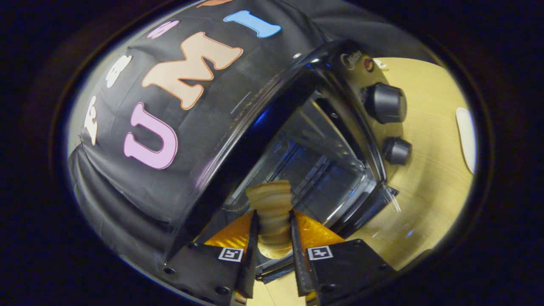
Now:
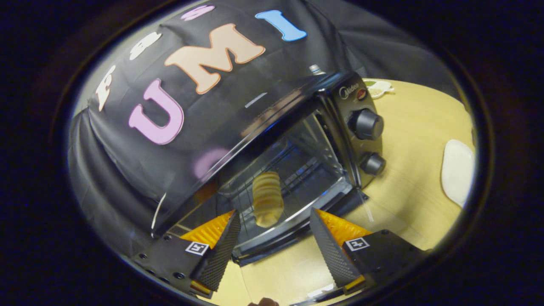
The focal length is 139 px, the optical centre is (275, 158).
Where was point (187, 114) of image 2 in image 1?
[179, 133]
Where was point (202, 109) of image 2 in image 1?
[193, 124]
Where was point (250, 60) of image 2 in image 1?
[230, 64]
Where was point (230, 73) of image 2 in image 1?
[212, 82]
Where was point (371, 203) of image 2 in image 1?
[400, 197]
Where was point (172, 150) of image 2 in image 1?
[174, 172]
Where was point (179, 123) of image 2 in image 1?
[174, 145]
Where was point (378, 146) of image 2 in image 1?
[400, 128]
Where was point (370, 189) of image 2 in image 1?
[396, 181]
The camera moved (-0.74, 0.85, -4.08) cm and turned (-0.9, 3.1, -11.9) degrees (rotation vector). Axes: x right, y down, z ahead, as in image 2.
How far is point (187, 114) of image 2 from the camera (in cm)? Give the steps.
In image 1: (179, 133)
Lens distortion: too large to triangulate
Depth by eye ≈ 49.5 cm
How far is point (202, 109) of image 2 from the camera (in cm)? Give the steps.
In image 1: (193, 124)
Lens distortion: too large to triangulate
Depth by eye ≈ 50.7 cm
